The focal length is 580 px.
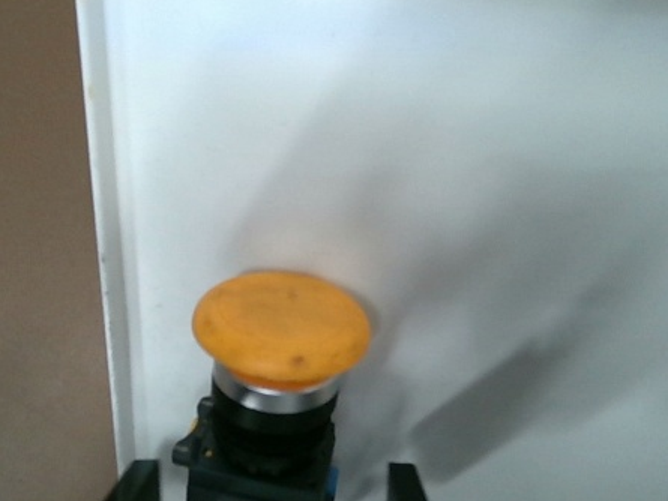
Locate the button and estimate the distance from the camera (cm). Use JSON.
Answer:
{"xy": [276, 369], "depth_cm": 11.9}

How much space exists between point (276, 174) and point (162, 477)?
0.324 feet

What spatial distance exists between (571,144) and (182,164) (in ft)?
0.289

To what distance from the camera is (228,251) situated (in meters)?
0.145

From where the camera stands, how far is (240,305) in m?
0.126

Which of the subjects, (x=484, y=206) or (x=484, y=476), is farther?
(x=484, y=476)

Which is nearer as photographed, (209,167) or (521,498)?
(209,167)

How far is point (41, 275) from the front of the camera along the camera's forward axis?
397 mm

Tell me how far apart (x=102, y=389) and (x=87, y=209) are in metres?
0.142

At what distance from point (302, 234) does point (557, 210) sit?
0.059 m

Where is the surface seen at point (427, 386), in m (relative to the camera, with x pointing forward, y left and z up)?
(0.152, -0.024, -0.036)

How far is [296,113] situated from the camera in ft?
0.432

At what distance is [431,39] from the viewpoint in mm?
124

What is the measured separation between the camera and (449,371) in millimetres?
150

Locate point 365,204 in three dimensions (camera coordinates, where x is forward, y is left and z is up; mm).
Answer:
(137, -7, 11)

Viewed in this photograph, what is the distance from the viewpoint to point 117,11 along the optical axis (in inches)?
5.06

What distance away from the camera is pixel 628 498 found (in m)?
0.159

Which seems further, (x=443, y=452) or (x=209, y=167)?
(x=443, y=452)
